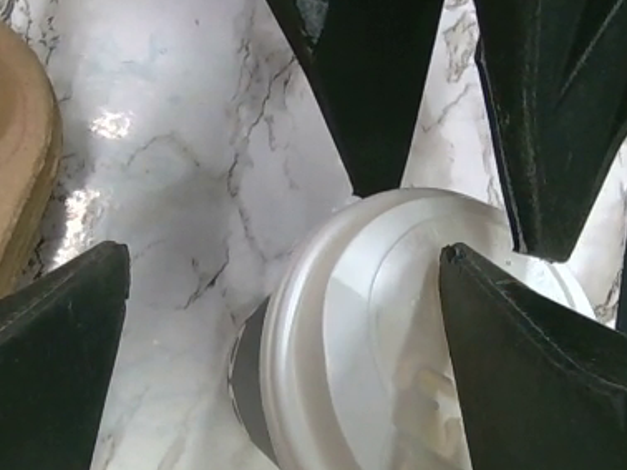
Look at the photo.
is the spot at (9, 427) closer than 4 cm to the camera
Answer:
no
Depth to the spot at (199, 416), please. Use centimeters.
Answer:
24.6 cm
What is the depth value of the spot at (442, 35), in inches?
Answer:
12.5 in
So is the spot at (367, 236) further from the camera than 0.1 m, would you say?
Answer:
yes
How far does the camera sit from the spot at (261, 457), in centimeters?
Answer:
25.0 cm
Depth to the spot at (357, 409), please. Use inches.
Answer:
5.5 in
